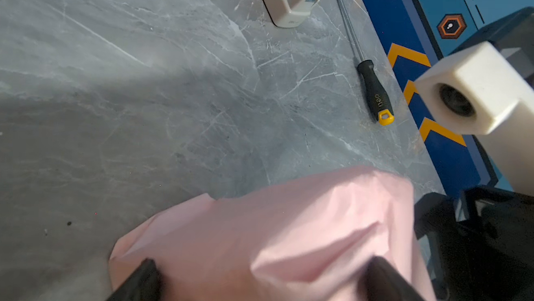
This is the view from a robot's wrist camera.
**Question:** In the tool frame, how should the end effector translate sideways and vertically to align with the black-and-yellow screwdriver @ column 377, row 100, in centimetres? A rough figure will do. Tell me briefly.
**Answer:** Shift 18 centimetres right and 8 centimetres down.

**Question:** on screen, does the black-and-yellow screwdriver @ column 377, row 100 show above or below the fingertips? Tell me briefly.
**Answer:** In the photo, the black-and-yellow screwdriver @ column 377, row 100 is above the fingertips.

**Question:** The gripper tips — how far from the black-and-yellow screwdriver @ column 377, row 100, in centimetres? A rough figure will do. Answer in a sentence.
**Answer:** The black-and-yellow screwdriver @ column 377, row 100 sits 37 centimetres from the gripper's fingertips.

